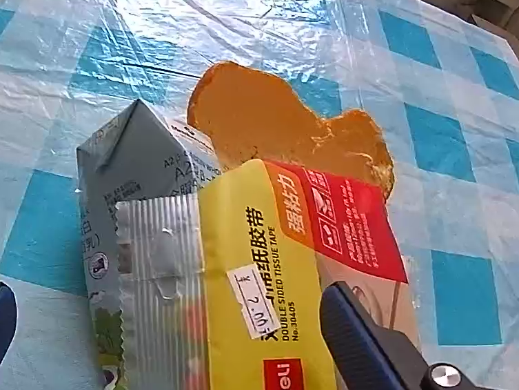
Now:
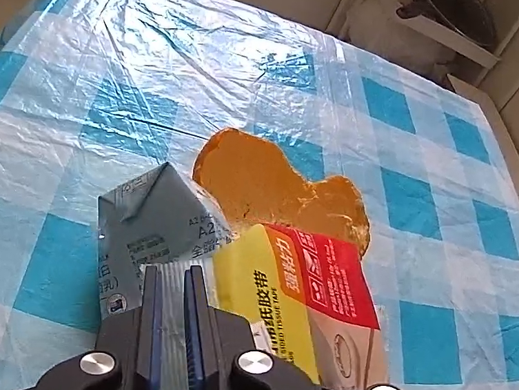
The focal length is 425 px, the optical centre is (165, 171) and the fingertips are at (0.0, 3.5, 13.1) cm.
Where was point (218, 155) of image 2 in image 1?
[214, 91]
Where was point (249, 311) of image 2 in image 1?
[239, 253]
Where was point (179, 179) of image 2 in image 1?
[152, 117]
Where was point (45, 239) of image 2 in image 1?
[31, 197]
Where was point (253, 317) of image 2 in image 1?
[243, 260]
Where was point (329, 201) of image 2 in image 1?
[346, 138]
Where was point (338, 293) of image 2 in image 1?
[356, 239]
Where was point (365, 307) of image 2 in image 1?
[390, 257]
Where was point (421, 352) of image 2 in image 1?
[456, 308]
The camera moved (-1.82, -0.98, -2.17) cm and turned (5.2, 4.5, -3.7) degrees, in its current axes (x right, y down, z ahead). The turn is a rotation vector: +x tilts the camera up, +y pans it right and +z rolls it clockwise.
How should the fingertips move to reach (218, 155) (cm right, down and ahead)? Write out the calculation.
Same point in image 1: (214, 91)
Lens distortion: small
Corrected for the turn = (214, 91) rotated by (-5.2, -4.5, 3.7) degrees = (184, 133)
Shift in x = 184 − 218 = -34 px
Pixels from centre = 184 − 165 = 19 px
Depth = (focal length × move right − pixels from centre × move ahead) ÷ shift = (425 × (-1.82) − 19 × (-2.17)) ÷ (-34) = (-773.5 − (-41.23)) ÷ (-34) = -732.27 ÷ (-34) = 21.5 cm
Right of the camera = (x − centre x) × depth ÷ focal length = (218 − 165) × 21.5 ÷ 425 = 2.7 cm
Down from the camera = (y − centre y) × depth ÷ focal length = (155 − 171) × 21.5 ÷ 425 = -0.8 cm
From the fingertips = (right, down, depth) − fingertips = (2.7, -0.8, 21.5) − (0.0, 3.5, 13.1) = (2.7, -4.3, 8.4) cm
Would the fingertips close on that exact spot? no
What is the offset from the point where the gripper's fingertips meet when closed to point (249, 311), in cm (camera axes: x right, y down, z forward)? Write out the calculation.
Same point in image 1: (239, 253)
Lens distortion: small
Corrected for the turn = (239, 253) rotated by (-5.2, -4.5, 3.7) degrees = (200, 296)
Shift in x = 200 − 249 = -49 px
Pixels from centre = 200 − 165 = 35 px
Depth = (focal length × move right − pixels from centre × move ahead) ÷ shift = (425 × (-1.82) − 35 × (-2.17)) ÷ (-49) = (-773.5 − (-75.95)) ÷ (-49) = -697.55 ÷ (-49) = 14.2 cm
Right of the camera ≈ 3.0 cm
Down from the camera ≈ 4.9 cm
From the fingertips = (right, down, depth) − fingertips = (3.0, 4.9, 14.2) − (0.0, 3.5, 13.1) = (3.0, 1.4, 1.1) cm
Would the fingertips close on that exact spot? maybe
